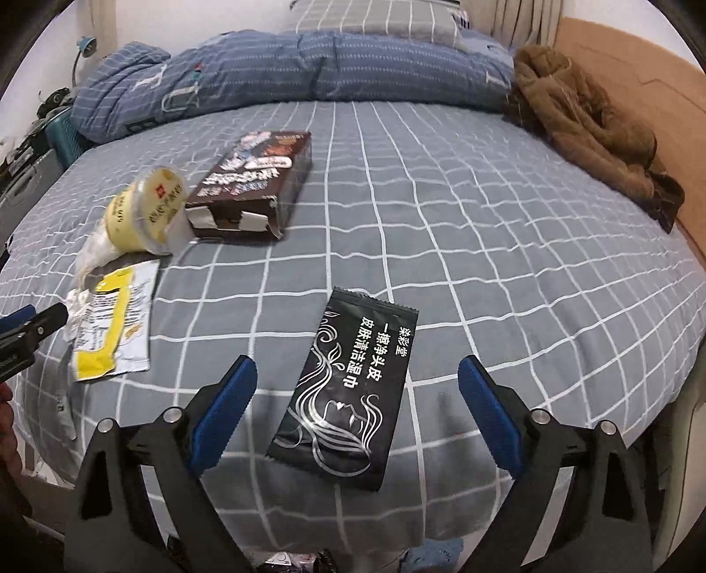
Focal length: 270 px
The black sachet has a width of 5.8 cm.
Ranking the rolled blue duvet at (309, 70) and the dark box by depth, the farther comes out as the rolled blue duvet.
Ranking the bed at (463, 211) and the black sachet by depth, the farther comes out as the bed.
